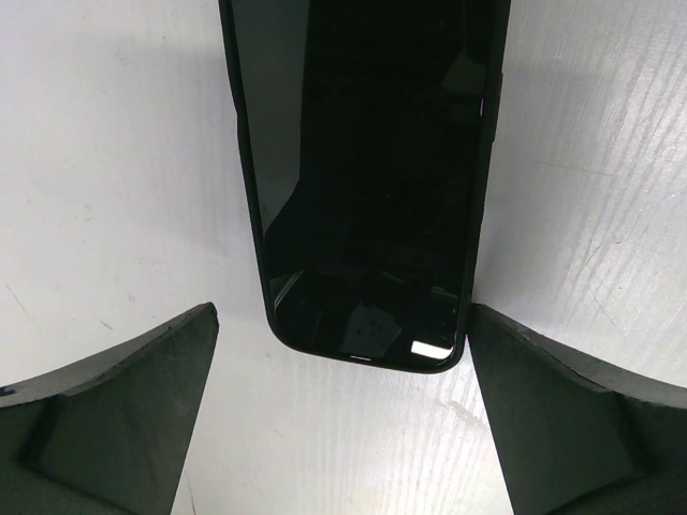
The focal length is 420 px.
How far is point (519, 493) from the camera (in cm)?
10.6
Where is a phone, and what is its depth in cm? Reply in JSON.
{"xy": [366, 99], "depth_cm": 11.5}
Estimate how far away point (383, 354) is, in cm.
15.9
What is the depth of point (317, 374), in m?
0.187
